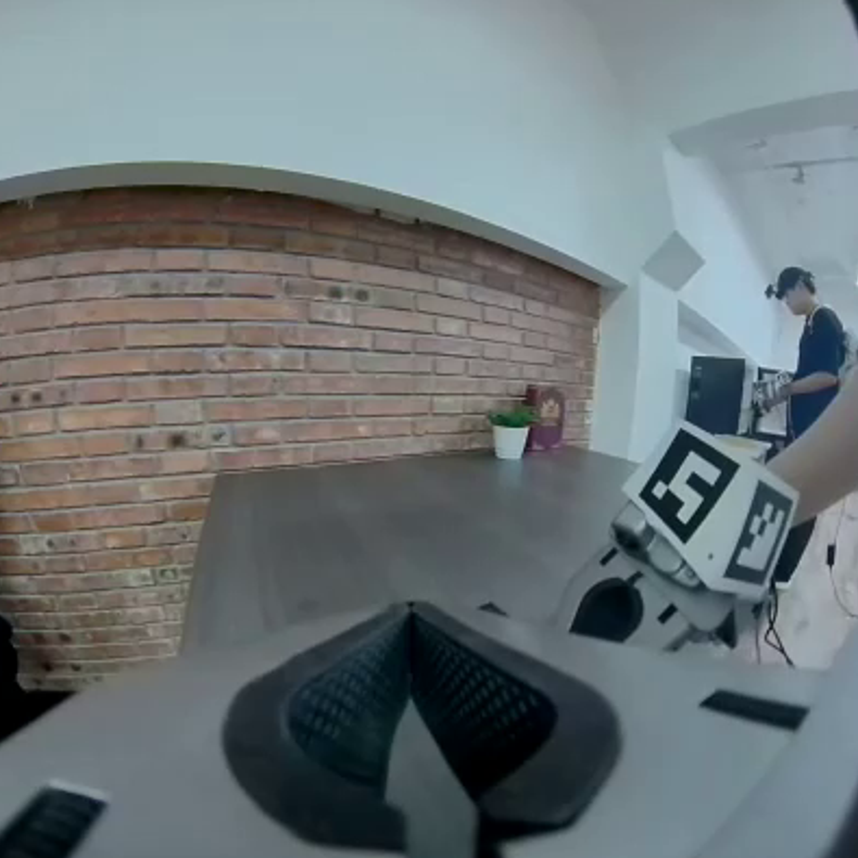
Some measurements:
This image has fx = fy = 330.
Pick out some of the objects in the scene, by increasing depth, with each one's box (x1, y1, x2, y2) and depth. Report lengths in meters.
- potted green plant: [489, 406, 537, 460], 0.942 m
- dark red box: [523, 384, 565, 452], 1.076 m

